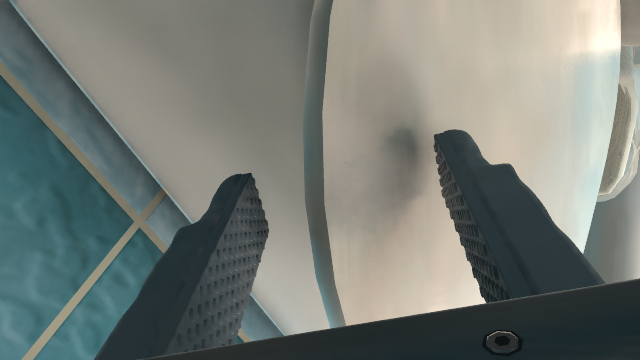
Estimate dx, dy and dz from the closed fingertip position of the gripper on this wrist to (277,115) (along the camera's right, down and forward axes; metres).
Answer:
(-0.029, -0.031, 0.057)

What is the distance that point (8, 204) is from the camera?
0.927ft

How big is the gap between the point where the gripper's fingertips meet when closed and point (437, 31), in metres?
0.067

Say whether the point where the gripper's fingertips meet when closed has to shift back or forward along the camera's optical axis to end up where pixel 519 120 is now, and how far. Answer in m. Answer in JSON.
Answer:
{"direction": "forward", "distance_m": 0.088}

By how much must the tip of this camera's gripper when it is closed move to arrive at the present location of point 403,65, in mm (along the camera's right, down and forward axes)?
(18, -40, -7)

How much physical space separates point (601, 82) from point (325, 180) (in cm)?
36.8

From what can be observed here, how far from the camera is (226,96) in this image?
24.8cm

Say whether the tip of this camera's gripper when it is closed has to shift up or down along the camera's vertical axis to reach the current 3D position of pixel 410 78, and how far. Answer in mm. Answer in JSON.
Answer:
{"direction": "up", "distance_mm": 36}

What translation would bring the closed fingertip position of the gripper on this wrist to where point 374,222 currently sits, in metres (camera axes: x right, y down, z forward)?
(0.008, 0.012, -0.018)

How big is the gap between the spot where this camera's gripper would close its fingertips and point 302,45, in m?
0.060

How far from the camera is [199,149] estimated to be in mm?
290

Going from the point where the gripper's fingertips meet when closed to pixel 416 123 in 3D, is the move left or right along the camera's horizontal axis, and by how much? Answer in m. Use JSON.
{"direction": "right", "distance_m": 0.024}

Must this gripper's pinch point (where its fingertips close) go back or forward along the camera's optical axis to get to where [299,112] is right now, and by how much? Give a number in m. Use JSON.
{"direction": "forward", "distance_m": 0.049}

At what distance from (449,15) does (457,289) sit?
0.110 metres

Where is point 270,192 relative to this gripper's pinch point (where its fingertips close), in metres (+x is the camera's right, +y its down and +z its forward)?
(-0.037, 0.005, 0.106)

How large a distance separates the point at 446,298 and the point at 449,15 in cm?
11.1

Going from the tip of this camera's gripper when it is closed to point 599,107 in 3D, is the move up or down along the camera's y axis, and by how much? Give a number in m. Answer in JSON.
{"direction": "up", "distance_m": 0.060}

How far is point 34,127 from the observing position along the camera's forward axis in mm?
294

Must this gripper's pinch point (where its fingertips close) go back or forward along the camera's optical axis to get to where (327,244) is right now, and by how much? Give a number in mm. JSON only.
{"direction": "back", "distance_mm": 30}

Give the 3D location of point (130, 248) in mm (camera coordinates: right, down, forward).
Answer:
(-123, 44, 343)
